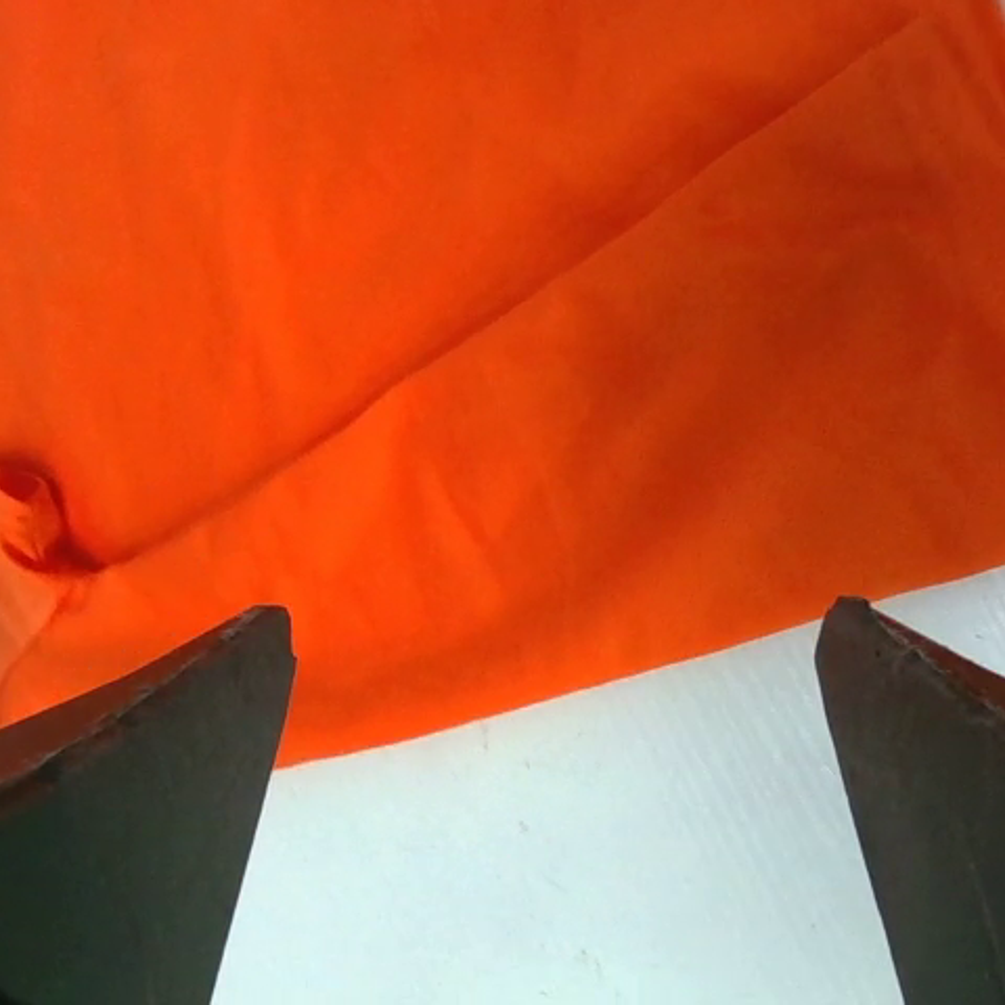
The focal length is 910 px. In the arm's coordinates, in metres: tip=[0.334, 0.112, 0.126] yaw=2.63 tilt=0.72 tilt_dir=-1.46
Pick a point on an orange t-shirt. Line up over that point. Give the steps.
Orange t-shirt: pixel (470, 356)
Going straight down, the gripper lands at: (740, 449)
Offset right in the picture ≈ -0.084 m
Offset up in the picture ≈ 0.019 m
Picture right, in the arm's axes = (cos(yaw), sin(yaw)) = (cos(2.63), sin(2.63)) = (-0.872, 0.490)
Picture up, in the arm's axes = (-sin(yaw), cos(yaw)) = (-0.490, -0.872)
Move = offset right · picture right + offset up · picture up = -0.084 · (-0.872, 0.490) + 0.019 · (-0.490, -0.872) = (0.064, -0.058) m
Goal = tip + move = (0.334, 0.112) + (0.064, -0.058) = (0.398, 0.054) m
Length of the move = √(0.064² + (-0.058)²) = 0.086 m
Lined up before the move (within 0.02 m)? 0.086 ≥ 0.02, so no
